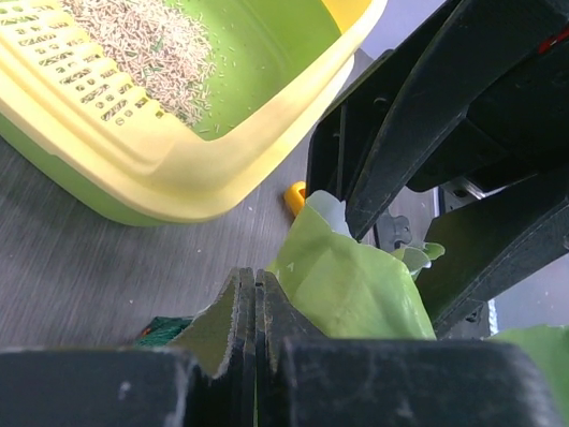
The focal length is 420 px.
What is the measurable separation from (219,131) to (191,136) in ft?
0.49

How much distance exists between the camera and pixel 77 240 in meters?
0.28

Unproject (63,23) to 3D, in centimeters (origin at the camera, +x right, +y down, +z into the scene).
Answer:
(-12.8, -11.0, 23.9)

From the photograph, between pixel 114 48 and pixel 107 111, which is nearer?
pixel 107 111

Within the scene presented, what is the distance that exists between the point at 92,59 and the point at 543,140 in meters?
0.23

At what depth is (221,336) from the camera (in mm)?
84

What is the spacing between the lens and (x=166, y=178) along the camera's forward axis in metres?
0.23

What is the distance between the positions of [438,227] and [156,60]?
0.30m

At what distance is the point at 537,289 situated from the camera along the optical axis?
730mm

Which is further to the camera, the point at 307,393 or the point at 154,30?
the point at 154,30

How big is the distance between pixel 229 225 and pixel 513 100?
10.48 inches

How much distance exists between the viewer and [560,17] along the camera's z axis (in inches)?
4.28

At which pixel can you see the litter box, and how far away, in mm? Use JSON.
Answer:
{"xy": [177, 163], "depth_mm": 232}

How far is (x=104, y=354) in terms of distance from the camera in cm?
3.3

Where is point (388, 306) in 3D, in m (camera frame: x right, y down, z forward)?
(0.031, 0.028, 0.128)

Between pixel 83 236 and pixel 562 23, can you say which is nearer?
pixel 562 23

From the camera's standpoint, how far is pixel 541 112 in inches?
5.48

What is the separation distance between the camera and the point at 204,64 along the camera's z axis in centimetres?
42.0
